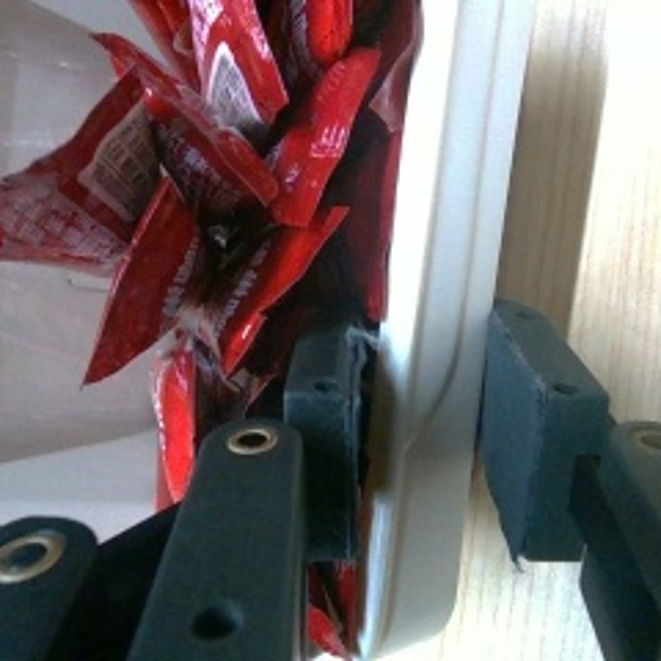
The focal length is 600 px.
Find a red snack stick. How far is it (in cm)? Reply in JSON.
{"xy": [312, 144], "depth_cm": 9.6}
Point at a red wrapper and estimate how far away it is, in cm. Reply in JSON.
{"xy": [243, 89], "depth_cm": 10.1}
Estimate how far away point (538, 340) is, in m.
0.088
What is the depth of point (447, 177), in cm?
9.1
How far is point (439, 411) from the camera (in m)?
0.095
